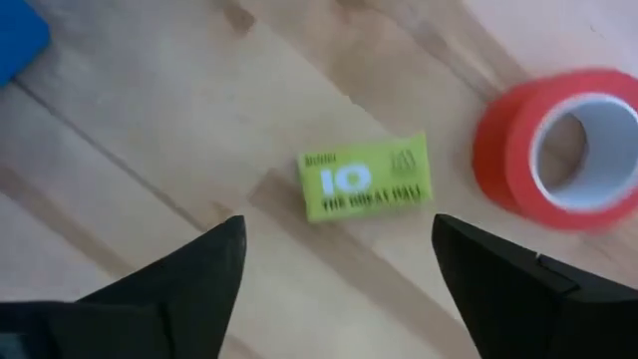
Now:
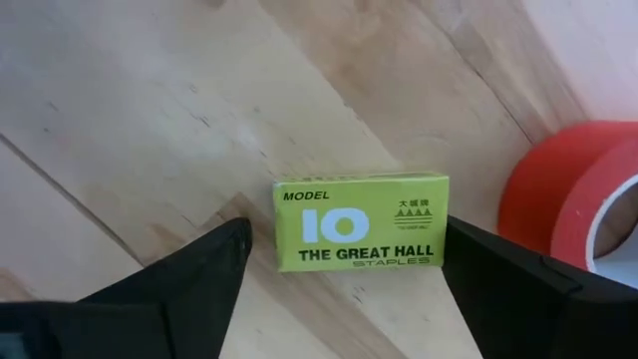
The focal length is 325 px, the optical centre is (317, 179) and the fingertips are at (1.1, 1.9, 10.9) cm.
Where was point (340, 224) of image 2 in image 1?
[349, 178]
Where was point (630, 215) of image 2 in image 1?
[571, 145]
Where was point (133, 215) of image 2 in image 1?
[196, 196]
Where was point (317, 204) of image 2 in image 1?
[330, 165]
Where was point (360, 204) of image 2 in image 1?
[362, 161]
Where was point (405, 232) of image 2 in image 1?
[398, 178]
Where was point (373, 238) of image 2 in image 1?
[375, 185]
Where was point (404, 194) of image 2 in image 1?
[393, 150]
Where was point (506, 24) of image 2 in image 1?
[453, 18]
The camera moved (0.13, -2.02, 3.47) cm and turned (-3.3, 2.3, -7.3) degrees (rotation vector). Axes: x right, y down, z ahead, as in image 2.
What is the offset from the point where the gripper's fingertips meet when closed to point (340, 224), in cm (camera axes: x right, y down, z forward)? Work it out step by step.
Match in image 1: (349, 178)
Lens distortion: small
With the camera's turn undone = (349, 178) rotated by (3.3, -2.3, 7.3) degrees = (337, 163)
Parallax in y = 163 - 224 = -61 px
Pixels from centre = 163 - 179 = -16 px
Depth = (focal length * move down - pixels from centre * move ahead) / parallax = (325 * (-2.02) - (-16) * 3.47) / (-61) = (-656.5 - (-55.52)) / (-61) = -600.98 / (-61) = 9.9 cm
Right of the camera = (x - centre x) * depth / focal length = (340 - 317) * 9.9 / 325 = 0.7 cm
Down from the camera = (y - centre y) * depth / focal length = (224 - 179) * 9.9 / 325 = 1.4 cm
From the fingertips = (right, down, depth) - fingertips = (0.7, 1.4, 9.9) - (1.1, 1.9, 10.9) = (-0.4, -0.5, -1.0) cm
Between the fingers? yes
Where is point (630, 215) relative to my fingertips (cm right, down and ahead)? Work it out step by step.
Match in image 1: (571, 145)
Lens distortion: small
With the camera's turn undone = (571, 145) rotated by (3.3, -2.3, 7.3) degrees = (555, 158)
Parallax in x = 555 - 630 = -75 px
Pixels from centre = 555 - 317 = 238 px
Depth = (focal length * move right - pixels from centre * move ahead) / parallax = (325 * 0.13 - 238 * 3.47) / (-75) = (42.25 - 825.86) / (-75) = -783.61 / (-75) = 10.4 cm
Right of the camera ~ 10.2 cm
Down from the camera ~ 1.2 cm
From the fingertips = (right, down, depth) - fingertips = (10.2, 1.2, 10.4) - (1.1, 1.9, 10.9) = (9.1, -0.7, -0.5) cm
Between the fingers? no
